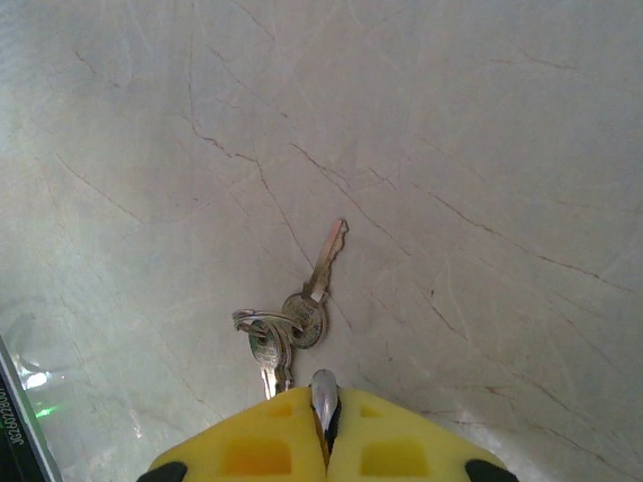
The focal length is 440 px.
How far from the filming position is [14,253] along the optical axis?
27.6 cm

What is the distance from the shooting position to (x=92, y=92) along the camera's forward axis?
0.662 ft

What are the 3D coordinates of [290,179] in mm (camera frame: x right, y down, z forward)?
(-9, -18, 131)

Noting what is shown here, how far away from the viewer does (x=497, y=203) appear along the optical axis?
0.312 ft

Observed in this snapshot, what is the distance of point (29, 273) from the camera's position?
261 mm

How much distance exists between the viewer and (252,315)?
14.1cm

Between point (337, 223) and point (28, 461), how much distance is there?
0.28m

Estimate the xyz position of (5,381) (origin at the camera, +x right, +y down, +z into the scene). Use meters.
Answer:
(-0.221, 0.098, 0.302)

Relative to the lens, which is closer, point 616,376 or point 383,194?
point 616,376

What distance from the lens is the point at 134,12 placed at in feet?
0.58

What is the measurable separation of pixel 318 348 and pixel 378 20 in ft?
0.29

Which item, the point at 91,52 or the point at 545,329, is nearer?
the point at 545,329

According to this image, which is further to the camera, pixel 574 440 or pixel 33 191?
pixel 33 191

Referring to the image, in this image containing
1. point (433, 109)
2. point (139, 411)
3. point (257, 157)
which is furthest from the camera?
point (139, 411)

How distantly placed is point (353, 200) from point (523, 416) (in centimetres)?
6.4

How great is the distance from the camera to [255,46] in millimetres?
137

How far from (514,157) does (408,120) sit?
0.03m

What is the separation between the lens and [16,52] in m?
0.26

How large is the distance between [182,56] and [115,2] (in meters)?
0.06

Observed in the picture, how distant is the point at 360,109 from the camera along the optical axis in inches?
4.52

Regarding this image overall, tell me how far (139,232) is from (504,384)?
0.489 feet

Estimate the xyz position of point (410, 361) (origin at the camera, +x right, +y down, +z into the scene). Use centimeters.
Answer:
(2.2, 3.0, 10.9)

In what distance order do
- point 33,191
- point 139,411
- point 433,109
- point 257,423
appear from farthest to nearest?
1. point 33,191
2. point 139,411
3. point 433,109
4. point 257,423
